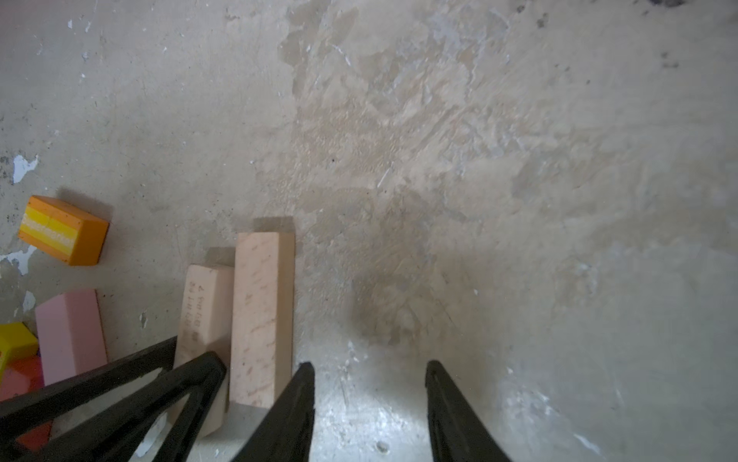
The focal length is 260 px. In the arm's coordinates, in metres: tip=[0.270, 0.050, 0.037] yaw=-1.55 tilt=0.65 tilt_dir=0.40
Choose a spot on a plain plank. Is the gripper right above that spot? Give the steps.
Plain plank: at (261, 320)
Going straight down, the gripper lands at: (382, 353)
Gap right in the image: about -0.054 m
Gap up in the image: about 0.014 m
Image right, in the arm's axes = (cos(yaw), sin(yaw)) = (cos(-1.55), sin(-1.55)) = (0.021, -1.000)
Image up, in the arm's axes = (-sin(yaw), cos(yaw)) = (1.000, 0.021)
Move = gap right * image right + gap up * image up = -0.054 * (0.021, -1.000) + 0.014 * (1.000, 0.021) = (0.013, 0.054) m
Goal = tip + move = (0.270, 0.050) + (0.013, 0.054) = (0.283, 0.104) m
Length of the move = sqrt(0.013^2 + 0.054^2) = 0.056 m
Lined up (within 0.02 m)? 0.056 >= 0.02, so no
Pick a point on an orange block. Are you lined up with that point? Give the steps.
Orange block: at (63, 230)
Going straight down, the gripper lands at: (382, 353)
Gap right in the image: about -0.196 m
Gap up in the image: about 0.059 m
Image right, in the arm's axes = (cos(yaw), sin(yaw)) = (cos(-1.55), sin(-1.55)) = (0.021, -1.000)
Image up, in the arm's axes = (-sin(yaw), cos(yaw)) = (1.000, 0.021)
Move = gap right * image right + gap up * image up = -0.196 * (0.021, -1.000) + 0.059 * (1.000, 0.021) = (0.055, 0.197) m
Goal = tip + move = (0.270, 0.050) + (0.055, 0.197) = (0.325, 0.247) m
Length of the move = sqrt(0.055^2 + 0.197^2) = 0.205 m
Lined up (within 0.02 m)? 0.205 >= 0.02, so no
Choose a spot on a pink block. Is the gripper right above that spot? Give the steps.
Pink block: at (69, 332)
Going straight down, the gripper lands at: (382, 353)
Gap right in the image: about -0.183 m
Gap up in the image: about 0.003 m
Image right, in the arm's axes = (cos(yaw), sin(yaw)) = (cos(-1.55), sin(-1.55)) = (0.021, -1.000)
Image up, in the arm's axes = (-sin(yaw), cos(yaw)) = (1.000, 0.021)
Move = gap right * image right + gap up * image up = -0.183 * (0.021, -1.000) + 0.003 * (1.000, 0.021) = (-0.001, 0.183) m
Goal = tip + move = (0.270, 0.050) + (-0.001, 0.183) = (0.269, 0.233) m
Length of the move = sqrt((-0.001)^2 + 0.183^2) = 0.183 m
Lined up (within 0.02 m)? 0.183 >= 0.02, so no
